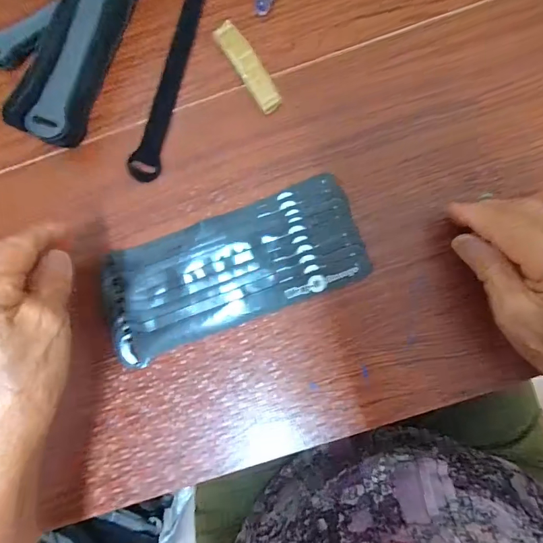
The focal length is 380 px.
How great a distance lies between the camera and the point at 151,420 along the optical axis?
28.6 cm

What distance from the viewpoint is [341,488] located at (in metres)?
0.290

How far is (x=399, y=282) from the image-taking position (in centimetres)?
28.0

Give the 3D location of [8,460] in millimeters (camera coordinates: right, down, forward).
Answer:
(-134, 96, 192)

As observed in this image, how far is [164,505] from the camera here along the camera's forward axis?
607mm

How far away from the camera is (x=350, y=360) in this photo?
282 millimetres

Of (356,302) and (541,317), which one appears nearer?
(541,317)

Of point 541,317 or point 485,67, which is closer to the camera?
point 541,317

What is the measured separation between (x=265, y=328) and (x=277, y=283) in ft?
0.119

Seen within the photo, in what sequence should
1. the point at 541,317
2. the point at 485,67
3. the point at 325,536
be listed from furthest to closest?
1. the point at 485,67
2. the point at 325,536
3. the point at 541,317

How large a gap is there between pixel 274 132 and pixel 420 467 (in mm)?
285

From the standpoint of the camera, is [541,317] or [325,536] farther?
[325,536]

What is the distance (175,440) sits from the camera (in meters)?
0.279

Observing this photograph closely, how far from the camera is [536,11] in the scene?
289mm

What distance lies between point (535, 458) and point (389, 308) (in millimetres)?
250

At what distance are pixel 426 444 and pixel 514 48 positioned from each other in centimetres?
33.8

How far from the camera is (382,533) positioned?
0.843 ft

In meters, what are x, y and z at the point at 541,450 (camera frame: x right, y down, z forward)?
(0.270, 0.179, 0.377)

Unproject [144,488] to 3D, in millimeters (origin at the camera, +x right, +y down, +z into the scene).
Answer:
(-93, 158, 275)

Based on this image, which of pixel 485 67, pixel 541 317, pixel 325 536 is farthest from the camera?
pixel 485 67

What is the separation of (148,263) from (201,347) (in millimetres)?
78

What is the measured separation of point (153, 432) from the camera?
11.19 inches

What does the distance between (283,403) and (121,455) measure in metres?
0.127
